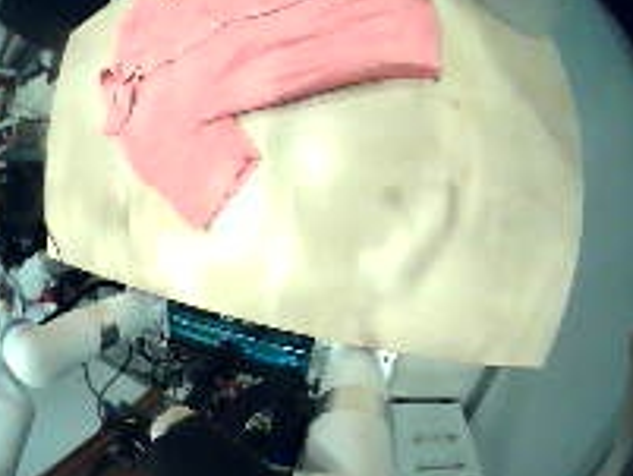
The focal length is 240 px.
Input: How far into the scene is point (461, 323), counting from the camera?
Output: ~31.6 cm
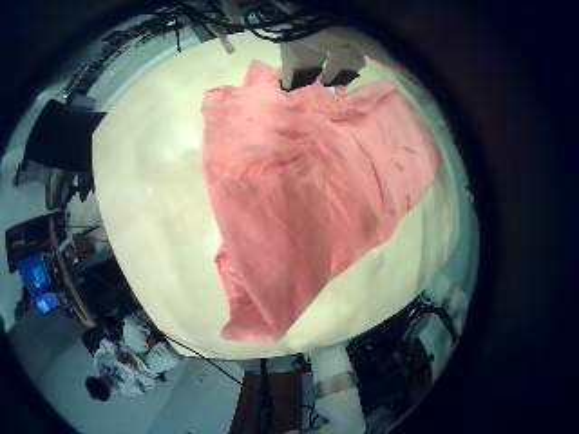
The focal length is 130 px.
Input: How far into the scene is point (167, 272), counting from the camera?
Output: ~24.2 cm
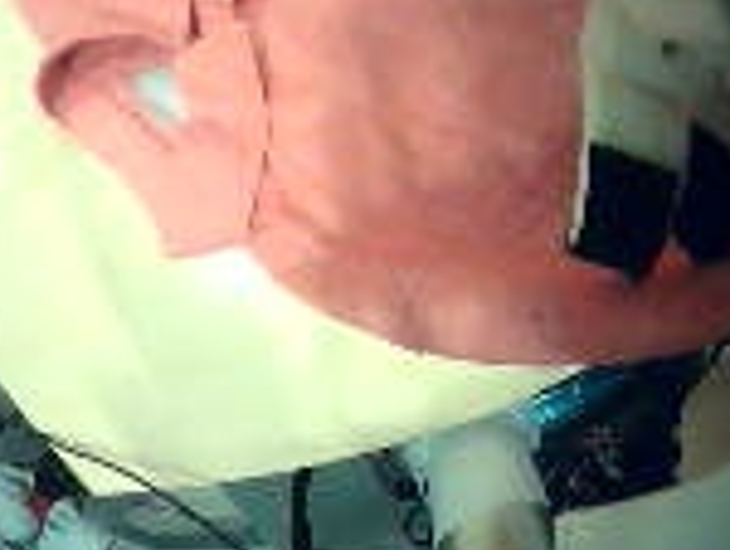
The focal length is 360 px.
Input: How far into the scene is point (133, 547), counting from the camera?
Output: ~141.8 cm
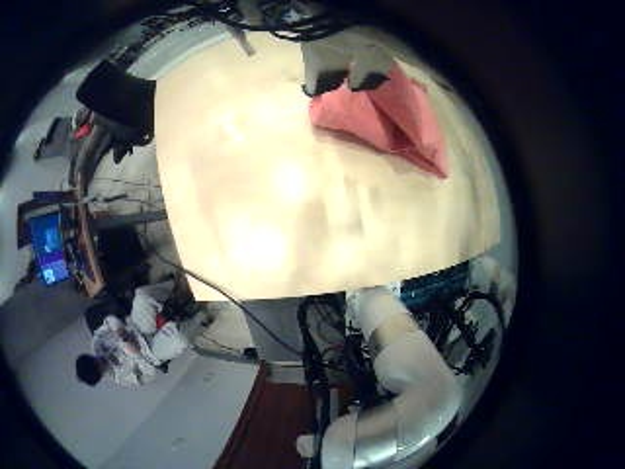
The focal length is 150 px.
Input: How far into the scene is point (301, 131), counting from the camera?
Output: ~18.8 cm
